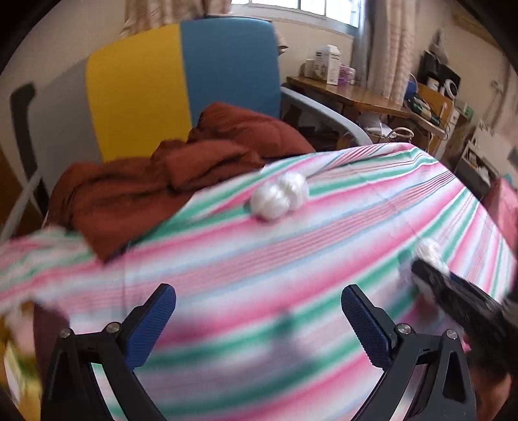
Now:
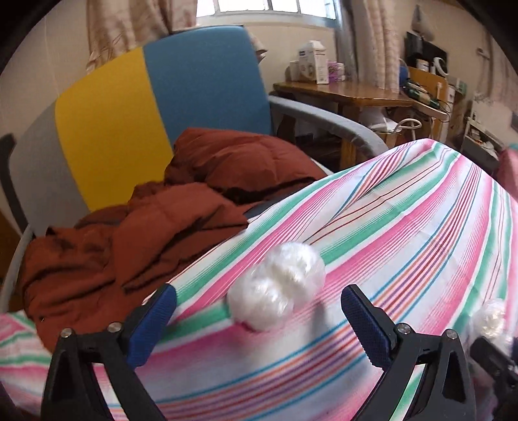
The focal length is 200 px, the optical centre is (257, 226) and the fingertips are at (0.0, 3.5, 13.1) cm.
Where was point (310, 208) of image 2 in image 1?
[303, 164]
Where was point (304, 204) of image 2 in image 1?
[298, 163]
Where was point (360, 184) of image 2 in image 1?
[338, 157]
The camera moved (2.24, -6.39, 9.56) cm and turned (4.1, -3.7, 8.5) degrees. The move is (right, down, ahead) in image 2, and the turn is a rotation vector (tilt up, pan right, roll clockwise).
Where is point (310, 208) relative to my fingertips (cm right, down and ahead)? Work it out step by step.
In image 1: (303, 164)
Lens distortion: too large to triangulate
Estimated depth: about 18.1 cm
Right of the camera: about 5.0 cm
Down from the camera: about -1.7 cm
From the fingertips = (right, down, depth) - fingertips = (5.0, -1.7, 18.1) - (0.0, 3.5, 13.1) = (5.0, -5.2, 5.0) cm
Between the fingers? no
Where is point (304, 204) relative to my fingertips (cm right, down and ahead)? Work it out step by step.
In image 1: (298, 163)
Lens distortion: too large to triangulate
Estimated depth: about 18.9 cm
Right of the camera: about 4.6 cm
Down from the camera: about -2.1 cm
From the fingertips = (right, down, depth) - fingertips = (4.6, -2.1, 18.9) - (0.0, 3.5, 13.1) = (4.6, -5.6, 5.8) cm
Between the fingers? no
